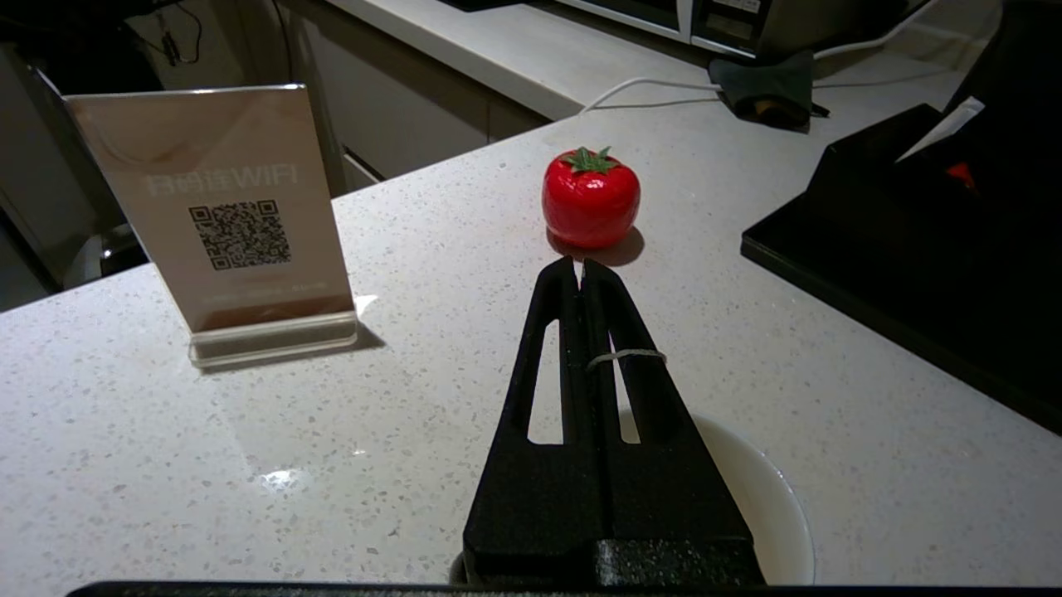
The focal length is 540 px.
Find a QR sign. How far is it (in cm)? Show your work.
Pixel: (241, 229)
Edge pixels: (201, 239), (283, 229)
Apparent size = √((283 − 201)² + (239 − 229)²) = 83 px
Physical size ≈ 4.3 cm
Distance from the camera = focal length × physical size / apparent size = 540 × 4.3 / 83 = 28.0 cm
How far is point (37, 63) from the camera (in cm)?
90.3
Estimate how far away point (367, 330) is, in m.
0.36
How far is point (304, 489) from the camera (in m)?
0.28
